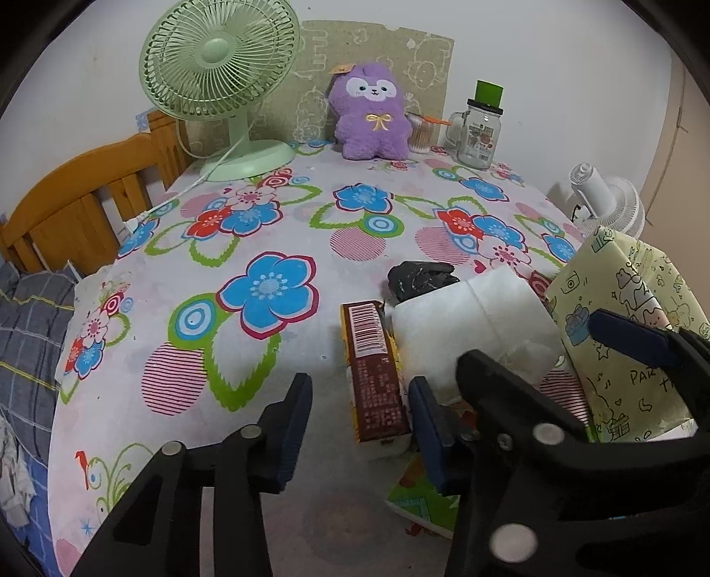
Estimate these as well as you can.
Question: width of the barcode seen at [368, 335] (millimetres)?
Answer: Around 16 mm.

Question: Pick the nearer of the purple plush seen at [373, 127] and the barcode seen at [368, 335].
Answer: The barcode.

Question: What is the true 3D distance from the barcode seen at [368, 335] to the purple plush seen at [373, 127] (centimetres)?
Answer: Around 39.8 cm.

